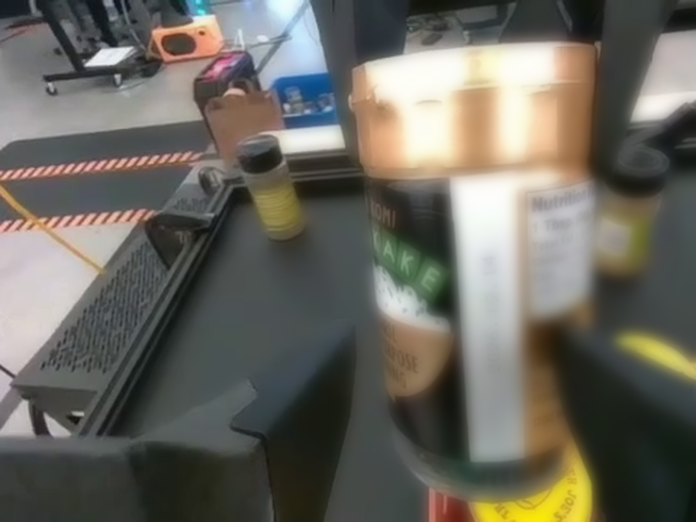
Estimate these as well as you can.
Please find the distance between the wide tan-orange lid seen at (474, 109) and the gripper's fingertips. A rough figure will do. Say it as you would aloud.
two inches
